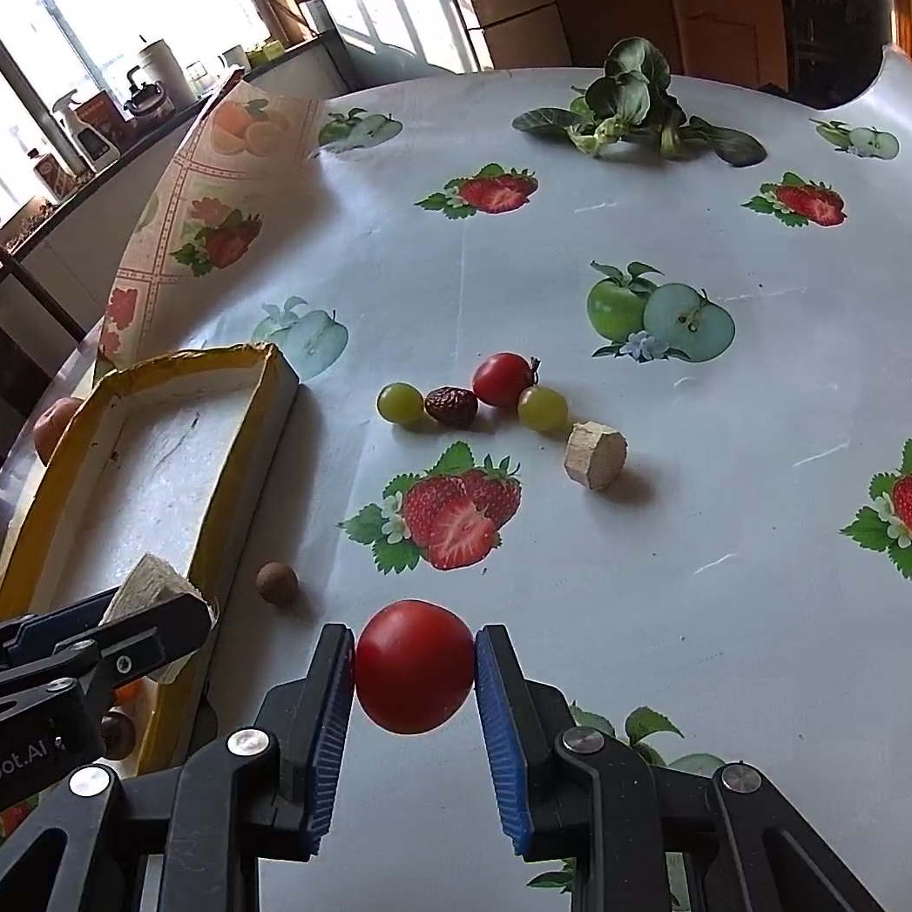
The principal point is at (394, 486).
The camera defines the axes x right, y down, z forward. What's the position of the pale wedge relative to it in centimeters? (-8.7, 2.9, 16.2)
